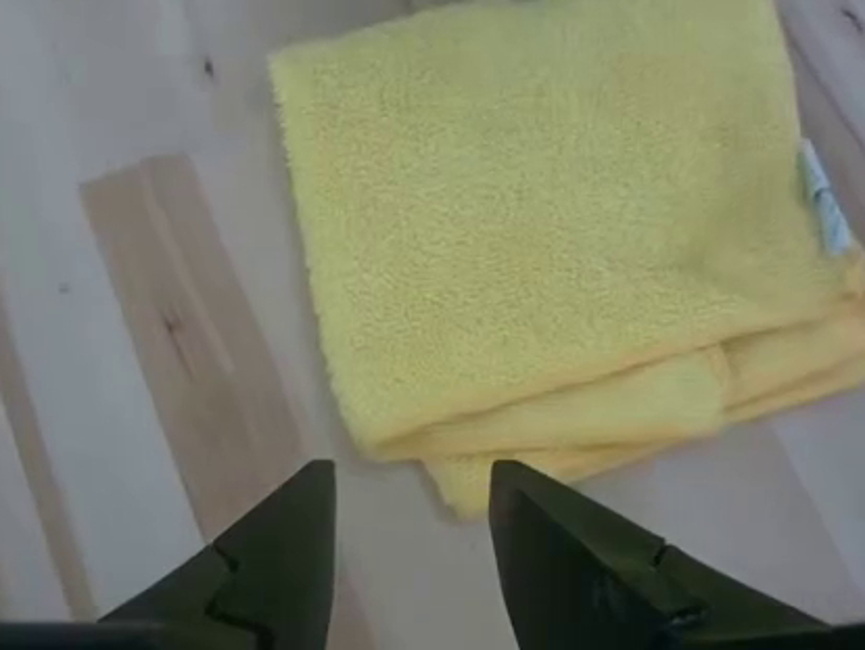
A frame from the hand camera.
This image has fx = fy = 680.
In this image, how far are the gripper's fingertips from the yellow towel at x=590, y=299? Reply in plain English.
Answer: My estimate: 5.0 inches.
